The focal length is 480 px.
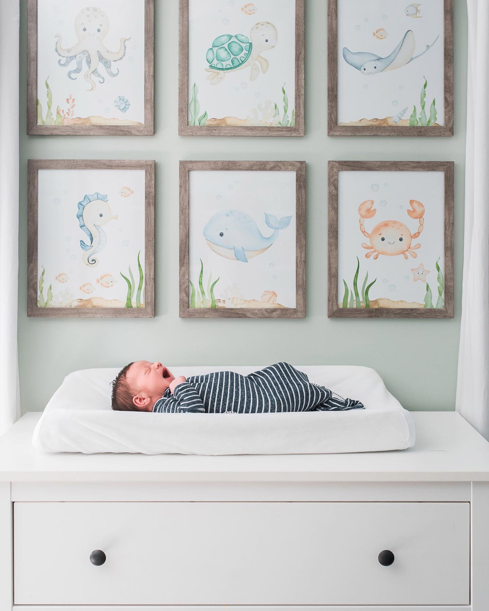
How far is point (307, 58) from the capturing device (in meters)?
1.56

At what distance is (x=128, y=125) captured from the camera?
60.9 inches

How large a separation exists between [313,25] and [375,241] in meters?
0.73

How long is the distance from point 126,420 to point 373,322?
88 cm

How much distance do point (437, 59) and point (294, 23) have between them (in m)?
0.47

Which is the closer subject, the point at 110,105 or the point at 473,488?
the point at 473,488

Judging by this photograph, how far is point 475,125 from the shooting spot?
143cm

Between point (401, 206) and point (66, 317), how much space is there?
116 cm

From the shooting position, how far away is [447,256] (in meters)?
1.57

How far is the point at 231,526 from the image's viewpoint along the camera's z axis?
108 centimetres

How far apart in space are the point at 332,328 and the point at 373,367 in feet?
0.63

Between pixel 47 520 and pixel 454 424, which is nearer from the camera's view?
pixel 47 520

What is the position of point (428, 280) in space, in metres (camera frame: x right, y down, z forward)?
(0.60, -0.08, 1.58)

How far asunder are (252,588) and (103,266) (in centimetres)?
103

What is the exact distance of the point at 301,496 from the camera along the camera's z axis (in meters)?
1.08

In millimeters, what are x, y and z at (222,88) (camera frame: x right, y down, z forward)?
(-72, -701, 1545)

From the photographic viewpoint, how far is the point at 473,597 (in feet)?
3.59

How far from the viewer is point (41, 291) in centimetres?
157

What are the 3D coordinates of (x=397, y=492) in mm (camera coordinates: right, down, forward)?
(346, 423, 1086)

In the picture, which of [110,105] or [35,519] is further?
[110,105]

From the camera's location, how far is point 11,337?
1472 millimetres
